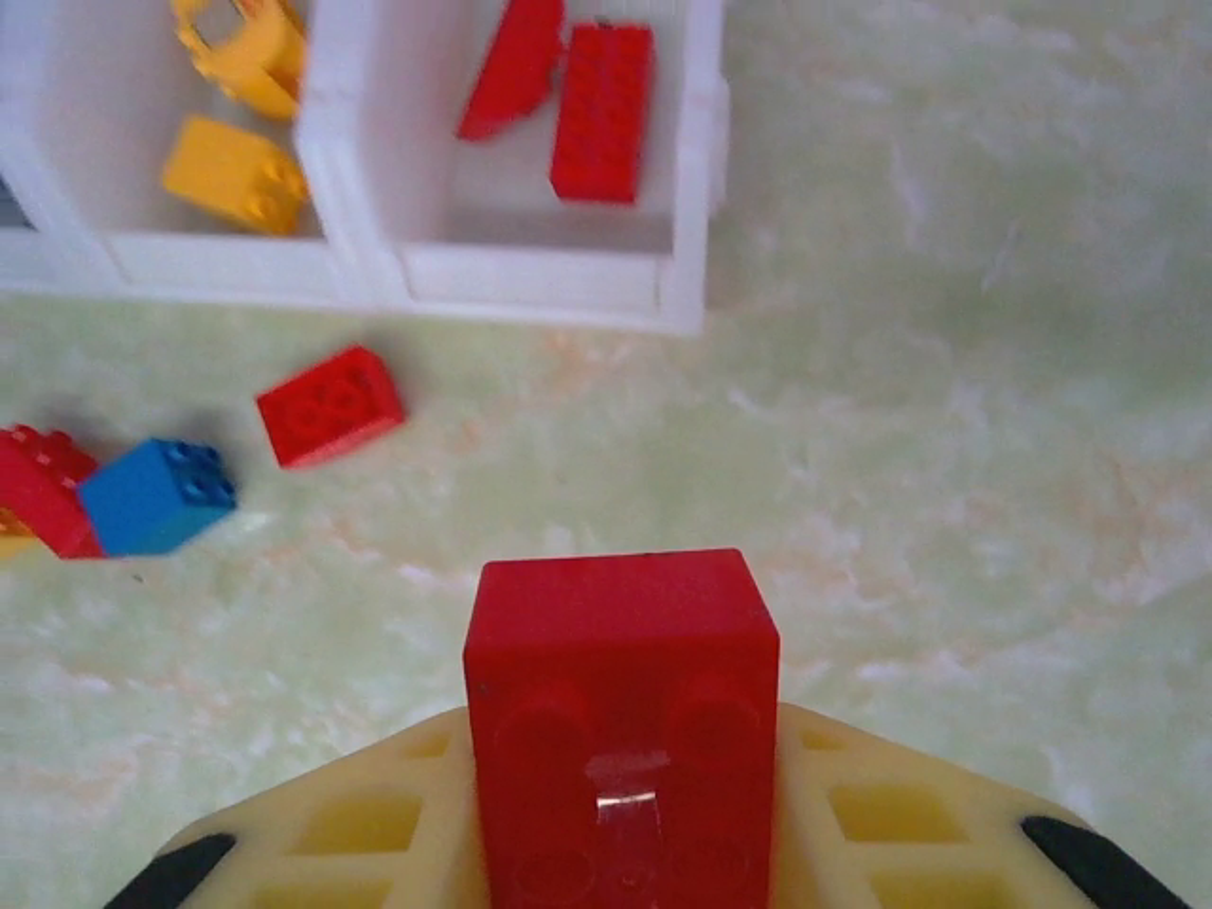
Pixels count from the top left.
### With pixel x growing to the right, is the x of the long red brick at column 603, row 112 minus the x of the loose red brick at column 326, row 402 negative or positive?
Positive.

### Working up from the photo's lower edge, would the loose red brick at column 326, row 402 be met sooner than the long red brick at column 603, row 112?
Yes.

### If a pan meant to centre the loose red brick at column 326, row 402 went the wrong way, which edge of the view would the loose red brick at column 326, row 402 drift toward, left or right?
Left.

